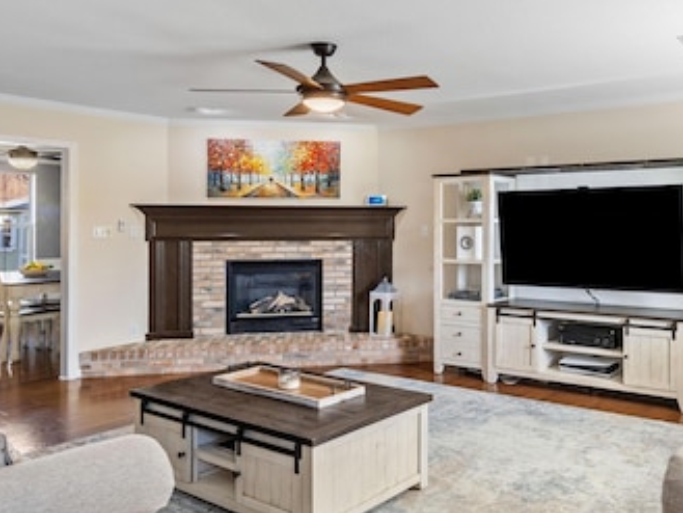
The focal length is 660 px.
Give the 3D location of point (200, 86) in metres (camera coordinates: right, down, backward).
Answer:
(-1.01, -1.25, -5.42)

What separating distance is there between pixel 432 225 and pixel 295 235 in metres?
1.37

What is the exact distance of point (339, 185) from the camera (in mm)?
7005

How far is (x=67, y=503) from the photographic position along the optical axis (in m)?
1.67

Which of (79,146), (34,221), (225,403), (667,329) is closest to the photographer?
(225,403)

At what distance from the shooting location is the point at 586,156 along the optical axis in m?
5.53

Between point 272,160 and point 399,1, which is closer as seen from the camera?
point 399,1

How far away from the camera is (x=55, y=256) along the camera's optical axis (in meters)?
10.2

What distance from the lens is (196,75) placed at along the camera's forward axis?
5098 millimetres

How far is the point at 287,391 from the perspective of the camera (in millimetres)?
3242

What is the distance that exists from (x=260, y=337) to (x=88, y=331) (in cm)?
151

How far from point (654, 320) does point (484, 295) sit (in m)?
1.51

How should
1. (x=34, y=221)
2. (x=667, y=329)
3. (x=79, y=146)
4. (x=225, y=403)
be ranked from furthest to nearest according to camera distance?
(x=34, y=221)
(x=79, y=146)
(x=667, y=329)
(x=225, y=403)

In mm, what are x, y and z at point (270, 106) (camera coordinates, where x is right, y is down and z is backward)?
(-565, -1271, -6123)

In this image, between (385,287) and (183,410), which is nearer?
(183,410)

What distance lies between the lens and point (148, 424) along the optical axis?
3422 mm

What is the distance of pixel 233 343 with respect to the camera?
660 cm

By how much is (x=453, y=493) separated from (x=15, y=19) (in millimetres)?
3364

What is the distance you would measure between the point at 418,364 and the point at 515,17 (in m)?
3.72

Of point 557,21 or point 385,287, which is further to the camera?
point 385,287

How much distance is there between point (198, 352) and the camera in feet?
21.4

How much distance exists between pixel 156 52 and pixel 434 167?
9.72 ft

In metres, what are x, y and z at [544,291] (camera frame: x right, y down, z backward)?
(1.82, 0.31, -5.70)
